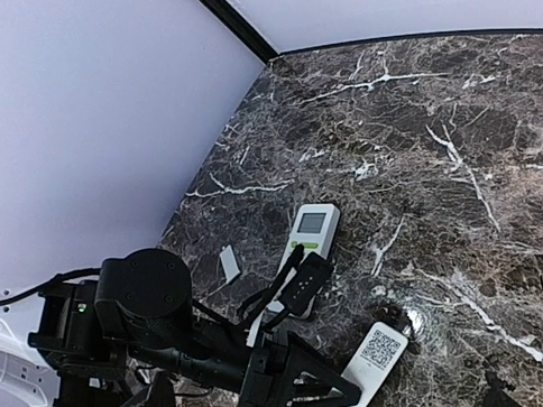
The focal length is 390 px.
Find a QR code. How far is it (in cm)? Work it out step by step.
Pixel: (380, 349)
Opposite edges: (372, 362), (388, 336)
Apparent size = √((388 - 372)² + (362 - 336)²) = 31 px
Actual size ≈ 2.7 cm
Depth = focal length · actual size / apparent size = 390 · 2.7 / 31 = 34.0 cm
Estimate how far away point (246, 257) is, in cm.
52.3
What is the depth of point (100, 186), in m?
0.641
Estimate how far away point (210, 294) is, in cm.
53.3
